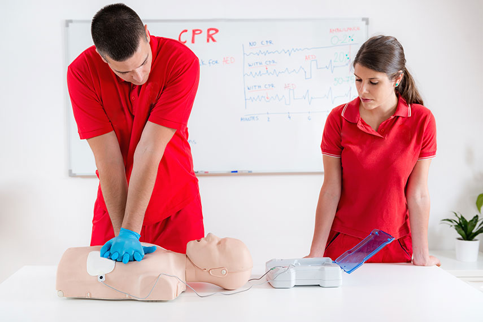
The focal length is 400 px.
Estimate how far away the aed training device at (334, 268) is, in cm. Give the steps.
Endpoints: (266, 276), (394, 239)
True span ≈ 39.2 cm
Span in pixels = √((394 − 266)² + (276 − 239)²) = 133 px
Depth = focal length × true span ÷ span in pixels = 400 × 39.2 ÷ 133 = 117.9 cm
